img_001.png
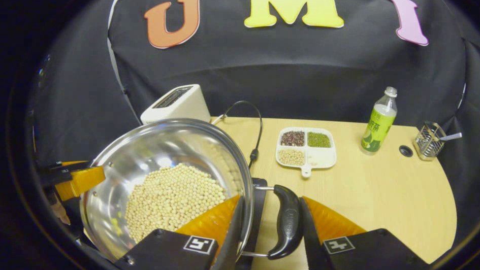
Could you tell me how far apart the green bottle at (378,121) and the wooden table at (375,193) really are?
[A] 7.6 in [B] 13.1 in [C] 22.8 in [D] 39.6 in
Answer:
[A]
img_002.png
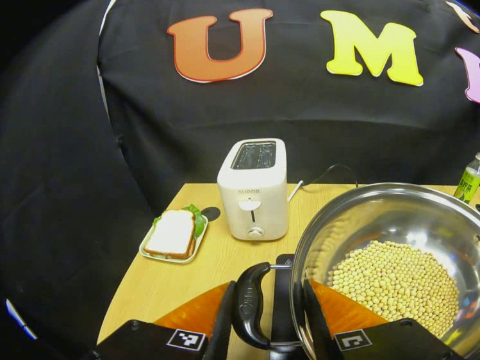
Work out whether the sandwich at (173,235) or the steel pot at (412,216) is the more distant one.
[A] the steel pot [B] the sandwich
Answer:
[B]
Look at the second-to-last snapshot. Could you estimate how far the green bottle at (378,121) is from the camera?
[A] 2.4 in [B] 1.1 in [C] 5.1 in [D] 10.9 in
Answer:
[D]
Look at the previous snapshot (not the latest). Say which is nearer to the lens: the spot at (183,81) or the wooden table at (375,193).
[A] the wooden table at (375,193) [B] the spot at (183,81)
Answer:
[A]
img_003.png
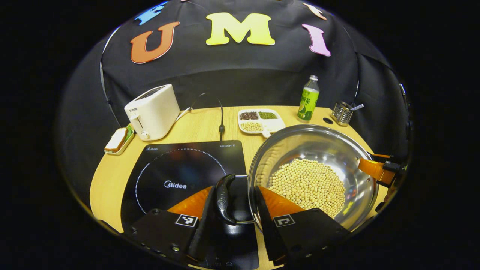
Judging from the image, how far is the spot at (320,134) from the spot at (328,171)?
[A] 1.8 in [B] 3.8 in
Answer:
[B]
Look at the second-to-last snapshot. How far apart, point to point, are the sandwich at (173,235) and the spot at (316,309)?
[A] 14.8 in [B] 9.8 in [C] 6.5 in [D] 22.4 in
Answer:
[A]
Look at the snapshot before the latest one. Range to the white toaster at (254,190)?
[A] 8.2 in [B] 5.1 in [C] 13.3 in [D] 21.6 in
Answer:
[C]
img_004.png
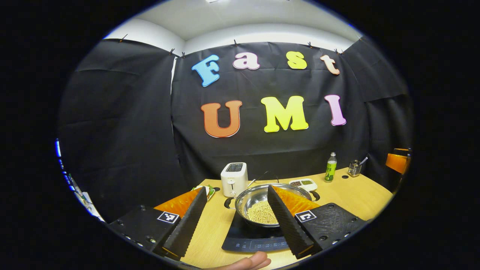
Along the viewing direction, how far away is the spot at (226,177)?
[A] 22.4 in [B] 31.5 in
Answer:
[A]
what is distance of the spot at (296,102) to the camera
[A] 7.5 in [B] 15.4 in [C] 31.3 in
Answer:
[C]
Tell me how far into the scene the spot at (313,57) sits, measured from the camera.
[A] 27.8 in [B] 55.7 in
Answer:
[A]
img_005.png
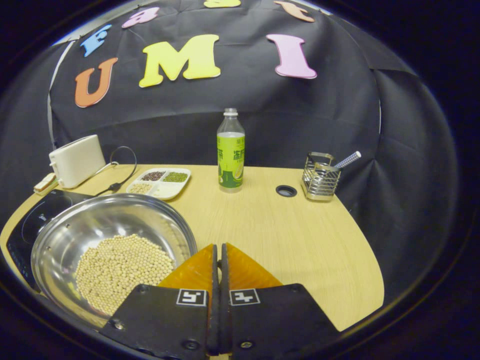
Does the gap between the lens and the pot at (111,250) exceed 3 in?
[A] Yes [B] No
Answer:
[A]
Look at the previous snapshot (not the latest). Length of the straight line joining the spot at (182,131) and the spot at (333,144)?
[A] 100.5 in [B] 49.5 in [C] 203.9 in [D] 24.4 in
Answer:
[B]
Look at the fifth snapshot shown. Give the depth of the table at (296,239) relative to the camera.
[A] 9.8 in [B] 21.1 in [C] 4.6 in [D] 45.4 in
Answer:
[A]
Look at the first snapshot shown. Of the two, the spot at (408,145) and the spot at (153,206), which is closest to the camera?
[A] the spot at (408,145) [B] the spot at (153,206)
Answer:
[B]
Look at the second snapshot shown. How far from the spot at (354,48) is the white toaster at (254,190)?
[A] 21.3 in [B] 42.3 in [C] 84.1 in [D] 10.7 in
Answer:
[A]
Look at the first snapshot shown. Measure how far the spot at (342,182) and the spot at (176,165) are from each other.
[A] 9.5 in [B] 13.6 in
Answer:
[B]
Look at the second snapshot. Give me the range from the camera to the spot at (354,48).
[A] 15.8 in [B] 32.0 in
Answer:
[A]
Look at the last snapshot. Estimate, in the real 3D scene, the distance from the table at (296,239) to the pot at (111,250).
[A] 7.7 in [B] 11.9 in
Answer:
[B]
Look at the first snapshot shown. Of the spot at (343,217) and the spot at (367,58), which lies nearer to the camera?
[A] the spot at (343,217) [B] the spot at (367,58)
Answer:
[A]
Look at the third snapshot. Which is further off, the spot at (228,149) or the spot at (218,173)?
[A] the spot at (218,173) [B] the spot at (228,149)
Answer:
[B]
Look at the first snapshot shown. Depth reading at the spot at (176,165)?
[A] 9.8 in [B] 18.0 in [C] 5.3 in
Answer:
[A]
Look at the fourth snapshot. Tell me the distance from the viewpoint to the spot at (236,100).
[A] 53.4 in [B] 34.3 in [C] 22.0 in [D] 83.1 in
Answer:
[B]
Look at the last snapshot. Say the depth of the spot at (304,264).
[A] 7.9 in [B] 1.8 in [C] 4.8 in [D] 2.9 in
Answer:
[A]
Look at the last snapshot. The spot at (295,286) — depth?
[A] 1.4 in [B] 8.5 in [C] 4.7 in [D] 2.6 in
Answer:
[D]
